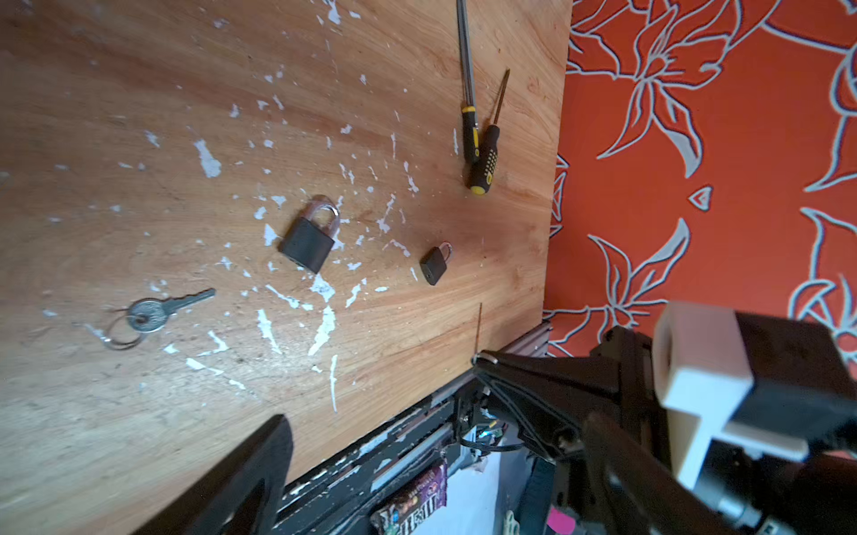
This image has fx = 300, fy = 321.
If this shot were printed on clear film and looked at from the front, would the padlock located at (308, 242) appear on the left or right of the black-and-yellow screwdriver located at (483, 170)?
left
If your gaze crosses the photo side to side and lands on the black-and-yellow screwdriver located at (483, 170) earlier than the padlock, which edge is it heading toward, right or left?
left
